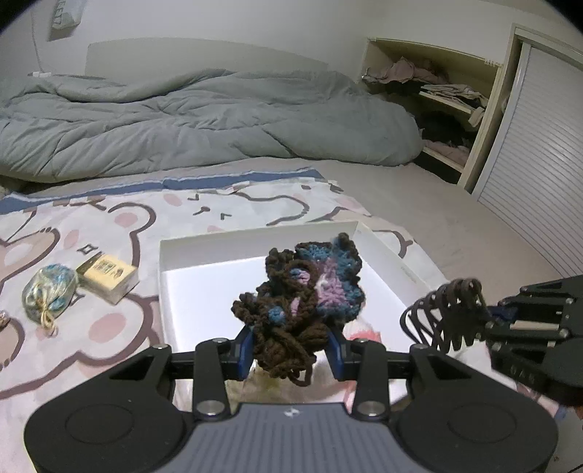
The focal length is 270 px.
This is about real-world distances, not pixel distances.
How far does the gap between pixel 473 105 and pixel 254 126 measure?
93.1cm

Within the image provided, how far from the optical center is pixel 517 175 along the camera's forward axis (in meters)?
0.75

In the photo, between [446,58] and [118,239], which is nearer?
[118,239]

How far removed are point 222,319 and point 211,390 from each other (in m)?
0.23

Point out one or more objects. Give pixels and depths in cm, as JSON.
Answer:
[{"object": "white tray", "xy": [255, 246], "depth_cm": 37.7}]

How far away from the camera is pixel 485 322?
16.4cm

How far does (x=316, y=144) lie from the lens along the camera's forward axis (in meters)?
0.82

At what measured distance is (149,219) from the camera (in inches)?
16.19

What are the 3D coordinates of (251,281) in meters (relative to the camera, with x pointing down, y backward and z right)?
(0.020, -0.349, -0.052)

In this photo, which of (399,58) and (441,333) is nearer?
(441,333)

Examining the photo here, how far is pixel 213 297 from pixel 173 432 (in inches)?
10.91

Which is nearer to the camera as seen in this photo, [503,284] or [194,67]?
[503,284]

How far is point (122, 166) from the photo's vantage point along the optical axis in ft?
1.80

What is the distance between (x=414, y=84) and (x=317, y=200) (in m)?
1.03

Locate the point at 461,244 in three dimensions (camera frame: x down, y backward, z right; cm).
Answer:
(-5.5, -60.4, 43.5)

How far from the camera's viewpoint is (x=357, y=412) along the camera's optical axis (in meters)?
0.06

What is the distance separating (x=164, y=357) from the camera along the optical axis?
0.09 meters

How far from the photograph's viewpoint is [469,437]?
0.139ft
